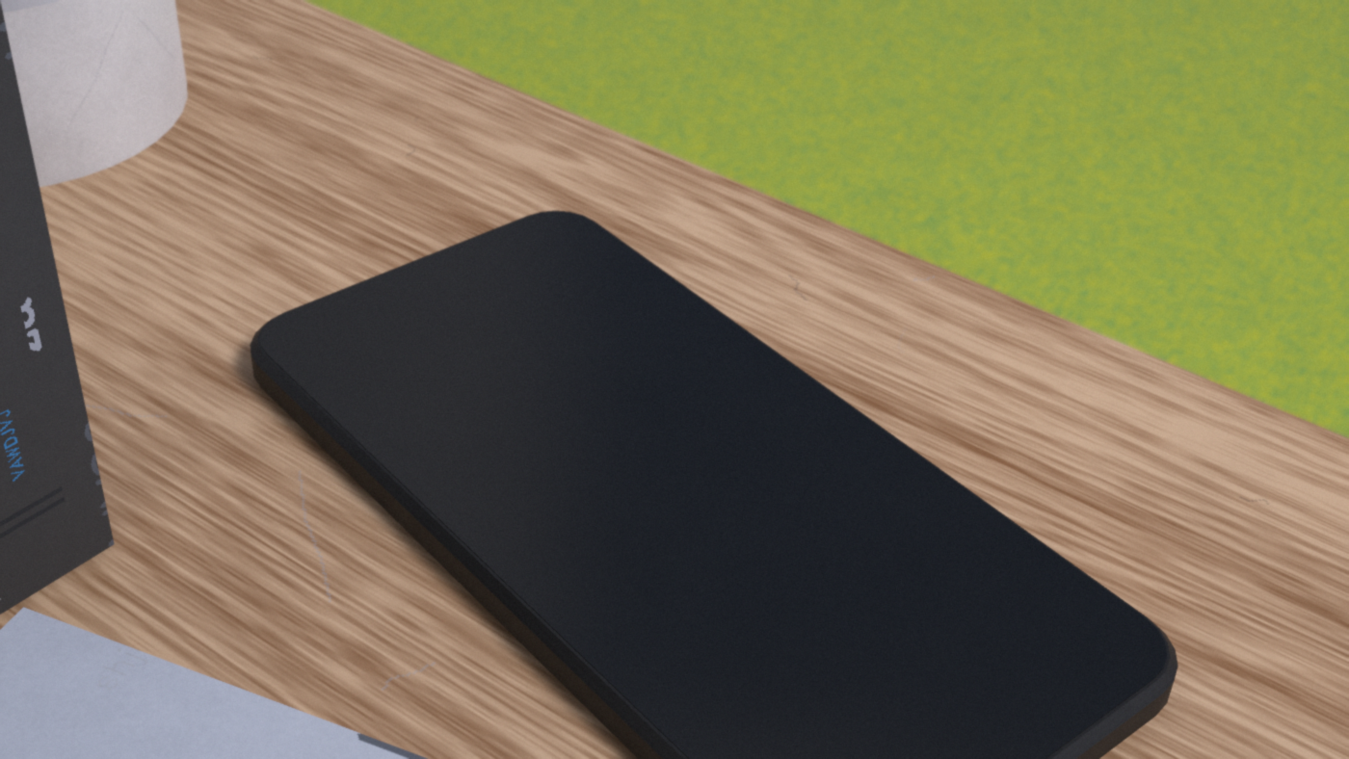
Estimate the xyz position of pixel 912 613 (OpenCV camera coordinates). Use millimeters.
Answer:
(37, 36, 271)

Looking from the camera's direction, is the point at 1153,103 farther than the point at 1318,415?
Yes

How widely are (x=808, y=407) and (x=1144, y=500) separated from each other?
0.197 ft

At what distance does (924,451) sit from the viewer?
31.4cm

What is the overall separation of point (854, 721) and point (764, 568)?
1.30 inches

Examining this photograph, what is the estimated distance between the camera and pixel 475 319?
32.5cm

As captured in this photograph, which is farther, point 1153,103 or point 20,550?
point 1153,103

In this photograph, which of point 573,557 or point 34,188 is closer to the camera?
point 34,188

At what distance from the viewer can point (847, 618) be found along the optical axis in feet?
0.882

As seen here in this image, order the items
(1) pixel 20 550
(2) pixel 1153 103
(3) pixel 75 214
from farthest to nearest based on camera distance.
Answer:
1. (2) pixel 1153 103
2. (3) pixel 75 214
3. (1) pixel 20 550

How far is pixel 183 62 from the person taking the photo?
0.401 m

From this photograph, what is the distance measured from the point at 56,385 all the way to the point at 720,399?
0.111m

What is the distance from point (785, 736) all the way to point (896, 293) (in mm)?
126

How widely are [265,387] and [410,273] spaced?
3.8 centimetres

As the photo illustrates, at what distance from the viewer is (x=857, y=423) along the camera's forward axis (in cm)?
30.6

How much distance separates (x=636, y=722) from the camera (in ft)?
0.827

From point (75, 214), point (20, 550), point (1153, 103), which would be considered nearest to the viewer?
point (20, 550)

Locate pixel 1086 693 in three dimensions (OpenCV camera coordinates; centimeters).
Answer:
(6.0, 4.6, 25.9)

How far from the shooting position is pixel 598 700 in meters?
0.257

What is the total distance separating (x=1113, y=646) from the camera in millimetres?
267

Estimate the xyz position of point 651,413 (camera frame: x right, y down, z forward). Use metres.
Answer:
(-0.004, 0.006, 0.306)

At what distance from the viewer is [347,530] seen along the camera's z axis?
0.956ft

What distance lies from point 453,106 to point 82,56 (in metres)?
0.083
